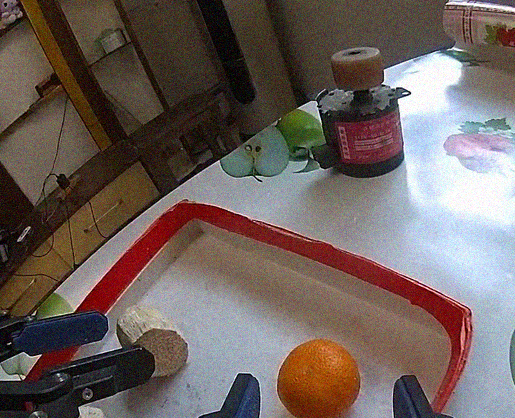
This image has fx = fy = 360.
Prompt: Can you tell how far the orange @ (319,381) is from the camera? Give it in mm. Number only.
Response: 125

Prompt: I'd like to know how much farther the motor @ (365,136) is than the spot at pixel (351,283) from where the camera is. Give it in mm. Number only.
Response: 63

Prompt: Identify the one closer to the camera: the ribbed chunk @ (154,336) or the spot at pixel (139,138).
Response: ribbed chunk @ (154,336)

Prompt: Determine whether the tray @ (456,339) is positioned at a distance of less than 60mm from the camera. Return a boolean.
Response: false

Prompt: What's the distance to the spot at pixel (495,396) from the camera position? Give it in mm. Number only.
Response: 115

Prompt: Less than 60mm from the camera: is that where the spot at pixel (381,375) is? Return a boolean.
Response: false

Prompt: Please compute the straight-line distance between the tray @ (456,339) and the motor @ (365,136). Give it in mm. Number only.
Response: 154

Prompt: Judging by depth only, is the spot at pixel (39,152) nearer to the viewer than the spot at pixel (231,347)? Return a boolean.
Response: false

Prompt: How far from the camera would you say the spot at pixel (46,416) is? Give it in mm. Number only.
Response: 90

